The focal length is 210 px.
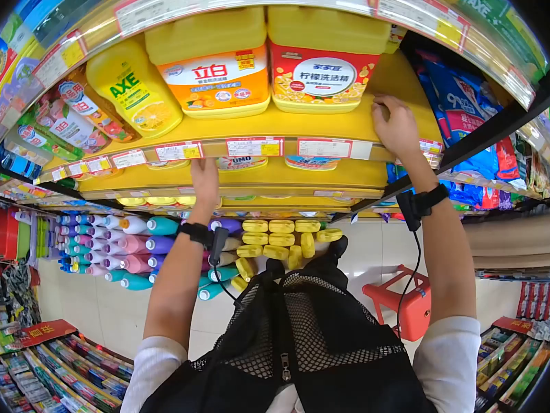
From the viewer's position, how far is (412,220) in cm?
31.3

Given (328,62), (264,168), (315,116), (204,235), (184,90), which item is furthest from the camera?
(264,168)

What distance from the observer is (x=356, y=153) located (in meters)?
0.335

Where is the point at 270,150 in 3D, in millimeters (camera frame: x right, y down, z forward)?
(-7, -92, 336)

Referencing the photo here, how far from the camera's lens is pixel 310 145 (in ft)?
1.086

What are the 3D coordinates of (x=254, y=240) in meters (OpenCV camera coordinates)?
(-0.110, 0.185, 1.140)

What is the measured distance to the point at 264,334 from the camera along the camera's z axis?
24.2cm

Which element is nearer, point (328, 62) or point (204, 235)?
point (328, 62)

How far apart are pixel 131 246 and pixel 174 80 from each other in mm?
1229

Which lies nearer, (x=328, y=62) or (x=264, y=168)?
(x=328, y=62)

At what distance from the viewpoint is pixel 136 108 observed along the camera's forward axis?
241 millimetres

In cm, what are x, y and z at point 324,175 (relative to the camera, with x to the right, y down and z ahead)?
(14.4, -8.9, 59.4)

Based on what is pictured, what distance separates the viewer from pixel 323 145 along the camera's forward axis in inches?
12.95

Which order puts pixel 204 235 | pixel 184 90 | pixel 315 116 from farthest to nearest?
pixel 204 235
pixel 315 116
pixel 184 90

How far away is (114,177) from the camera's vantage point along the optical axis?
55.6cm

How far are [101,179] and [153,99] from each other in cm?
51.3

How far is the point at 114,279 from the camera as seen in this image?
99.9cm

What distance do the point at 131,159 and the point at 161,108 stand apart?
13.5 centimetres

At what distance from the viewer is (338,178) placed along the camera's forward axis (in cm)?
59.6

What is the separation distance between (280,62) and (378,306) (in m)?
1.382

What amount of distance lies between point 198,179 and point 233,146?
120mm

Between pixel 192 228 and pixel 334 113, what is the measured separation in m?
0.323

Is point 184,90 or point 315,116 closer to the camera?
point 184,90
